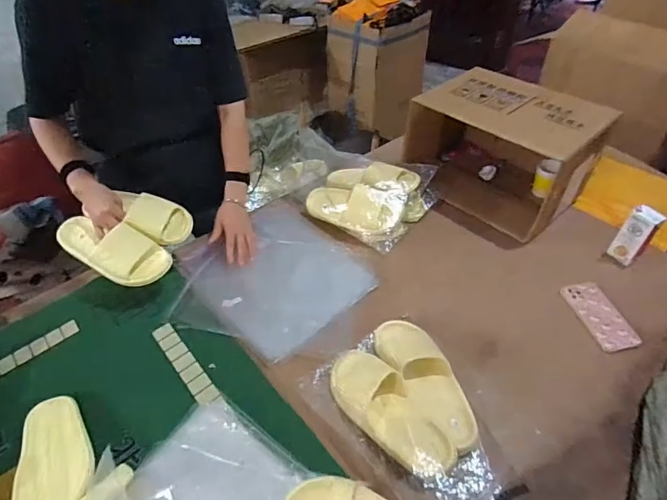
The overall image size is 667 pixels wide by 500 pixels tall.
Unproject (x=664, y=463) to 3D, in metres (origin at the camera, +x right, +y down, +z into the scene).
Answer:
(0.465, 0.301, 0.598)

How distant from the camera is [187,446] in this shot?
646 mm

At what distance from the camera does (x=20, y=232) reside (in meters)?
1.135

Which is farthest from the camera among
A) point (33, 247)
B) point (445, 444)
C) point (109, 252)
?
point (33, 247)

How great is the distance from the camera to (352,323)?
0.867 meters

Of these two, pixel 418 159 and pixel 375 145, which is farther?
pixel 375 145

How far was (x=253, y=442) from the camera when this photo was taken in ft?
2.147

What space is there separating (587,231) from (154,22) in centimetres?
106.5

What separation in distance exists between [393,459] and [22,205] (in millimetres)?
1119

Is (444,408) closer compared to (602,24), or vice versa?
(444,408)

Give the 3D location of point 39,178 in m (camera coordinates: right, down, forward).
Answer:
(-0.817, -0.198, 1.179)

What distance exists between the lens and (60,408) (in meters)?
0.712

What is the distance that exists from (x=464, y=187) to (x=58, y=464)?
1.086m

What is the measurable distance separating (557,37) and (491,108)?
1.268m

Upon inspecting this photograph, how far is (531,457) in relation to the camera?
665 millimetres

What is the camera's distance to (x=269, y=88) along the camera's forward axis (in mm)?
2297

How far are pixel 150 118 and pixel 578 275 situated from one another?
39.80 inches

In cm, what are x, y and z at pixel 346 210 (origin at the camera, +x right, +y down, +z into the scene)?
(2.9, -9.3, 99.4)

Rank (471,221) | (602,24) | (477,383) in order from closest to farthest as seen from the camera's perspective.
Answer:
1. (477,383)
2. (471,221)
3. (602,24)

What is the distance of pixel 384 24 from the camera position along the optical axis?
6.045ft

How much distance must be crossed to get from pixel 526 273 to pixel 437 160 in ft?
1.396

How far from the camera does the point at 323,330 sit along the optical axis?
0.861m

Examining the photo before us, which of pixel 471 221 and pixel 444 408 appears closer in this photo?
pixel 444 408
